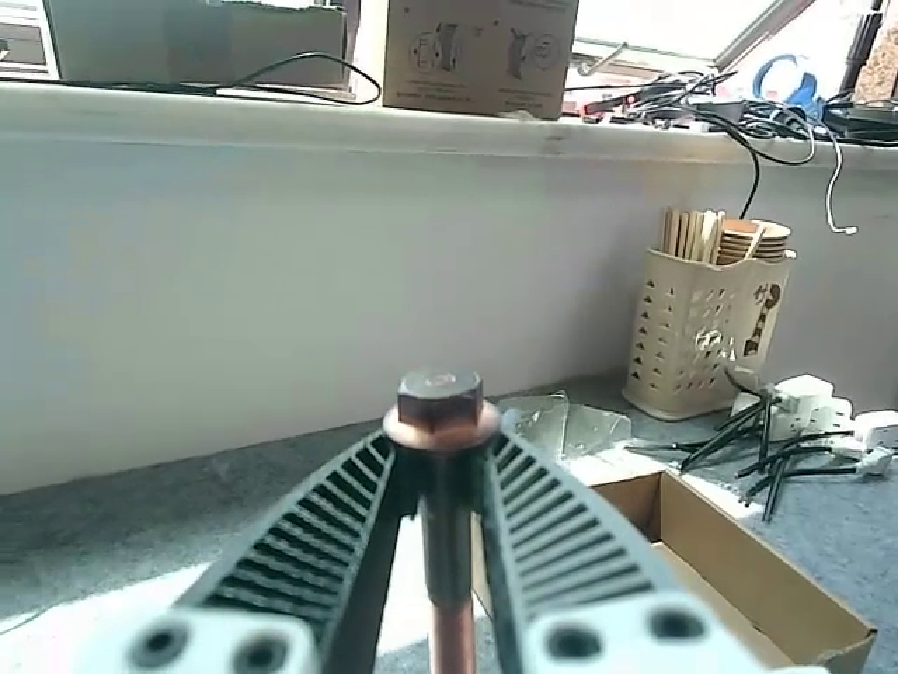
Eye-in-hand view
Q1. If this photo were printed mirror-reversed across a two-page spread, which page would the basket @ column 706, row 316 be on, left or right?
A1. left

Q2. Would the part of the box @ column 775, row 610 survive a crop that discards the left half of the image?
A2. yes

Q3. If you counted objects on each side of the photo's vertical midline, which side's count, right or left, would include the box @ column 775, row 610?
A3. right

